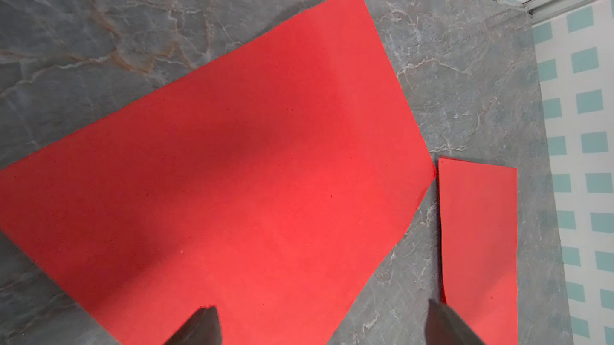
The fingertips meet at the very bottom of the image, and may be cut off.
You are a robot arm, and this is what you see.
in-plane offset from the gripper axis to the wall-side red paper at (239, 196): 1.5 inches left; 0.6 inches up
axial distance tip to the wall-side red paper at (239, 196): 2.0 inches
